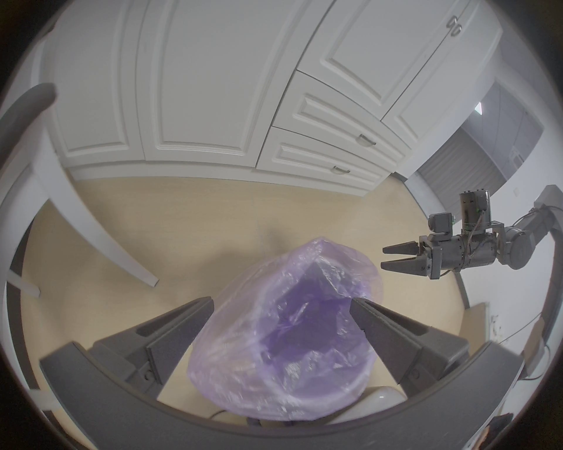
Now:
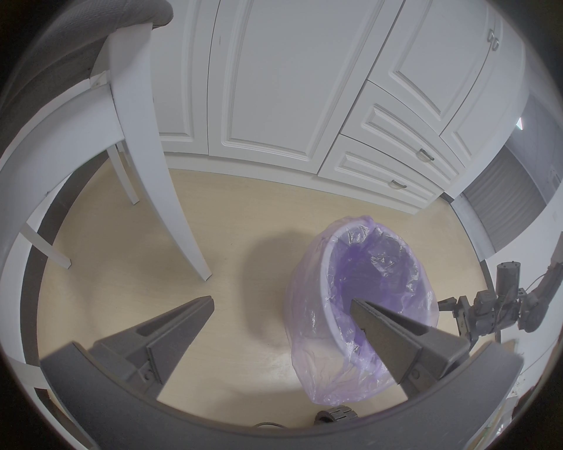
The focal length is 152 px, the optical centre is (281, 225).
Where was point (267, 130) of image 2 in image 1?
[198, 129]
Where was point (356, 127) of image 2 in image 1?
[288, 118]
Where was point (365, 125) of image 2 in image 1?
[297, 115]
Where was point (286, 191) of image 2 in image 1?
[227, 187]
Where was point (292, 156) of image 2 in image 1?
[227, 152]
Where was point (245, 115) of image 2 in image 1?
[174, 117]
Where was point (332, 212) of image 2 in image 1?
[274, 202]
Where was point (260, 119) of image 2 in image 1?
[189, 120]
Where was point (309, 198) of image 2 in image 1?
[250, 191]
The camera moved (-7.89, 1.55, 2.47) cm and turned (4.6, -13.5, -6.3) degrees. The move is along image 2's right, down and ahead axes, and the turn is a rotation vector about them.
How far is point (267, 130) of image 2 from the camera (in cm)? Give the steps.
Same point in image 1: (198, 129)
Lens distortion: too large to triangulate
Estimated depth ≈ 41.3 cm
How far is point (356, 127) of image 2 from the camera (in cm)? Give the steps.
Same point in image 1: (288, 118)
Lens distortion: too large to triangulate
Estimated depth ≈ 39.5 cm
